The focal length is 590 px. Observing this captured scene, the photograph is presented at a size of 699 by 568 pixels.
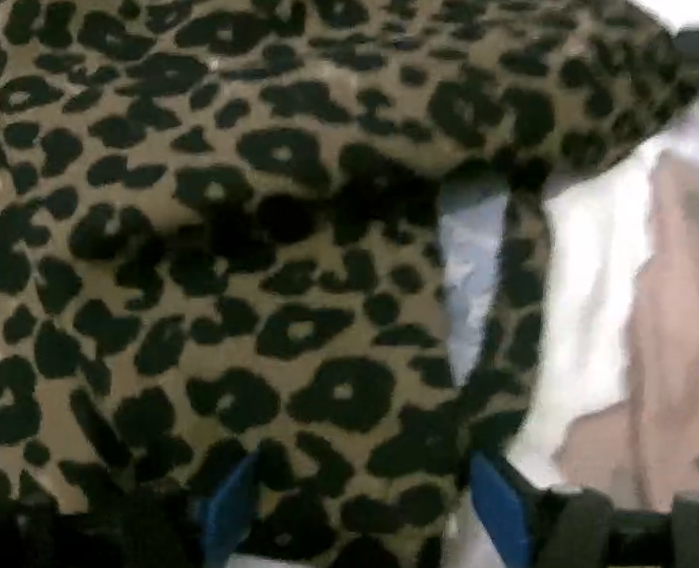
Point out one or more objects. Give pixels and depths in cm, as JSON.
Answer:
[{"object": "tan leopard-print fabric garment", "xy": [115, 146], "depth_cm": 16.8}]

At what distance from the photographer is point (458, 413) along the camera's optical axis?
0.549ft

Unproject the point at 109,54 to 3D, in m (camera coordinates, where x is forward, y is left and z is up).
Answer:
(0.192, 0.089, 0.086)

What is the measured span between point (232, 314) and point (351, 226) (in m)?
0.05

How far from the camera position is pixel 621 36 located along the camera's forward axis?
0.707ft

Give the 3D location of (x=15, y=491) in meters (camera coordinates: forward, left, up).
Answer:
(0.122, 0.084, -0.050)

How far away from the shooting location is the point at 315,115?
0.579 ft

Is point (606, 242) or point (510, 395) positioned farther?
point (606, 242)

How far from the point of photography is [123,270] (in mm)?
159

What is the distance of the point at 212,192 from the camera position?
0.537ft

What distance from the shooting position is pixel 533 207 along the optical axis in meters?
0.20

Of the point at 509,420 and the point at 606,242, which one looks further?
the point at 606,242

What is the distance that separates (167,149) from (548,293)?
13.5 cm

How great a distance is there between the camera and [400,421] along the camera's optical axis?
0.529 ft

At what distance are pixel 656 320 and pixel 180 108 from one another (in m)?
0.18

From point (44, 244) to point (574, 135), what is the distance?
0.19 meters

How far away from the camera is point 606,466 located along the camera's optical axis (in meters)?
0.18
